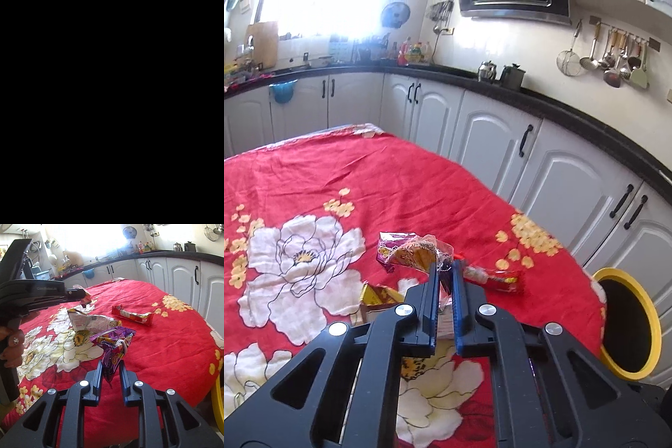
From where the picture was taken, the carton seen at (377, 296) is about 14.3cm away.
The camera sees the point at (557, 293) at a depth of 23.9cm.
The camera is separated from the point at (276, 136) by 96.1cm.
Looking through the camera, the point at (371, 255) is about 22.3cm away.
The point at (535, 286) is at a depth of 24.3cm.
Along the depth axis, the point at (504, 58) lies beyond the point at (405, 213) by 79.7cm.
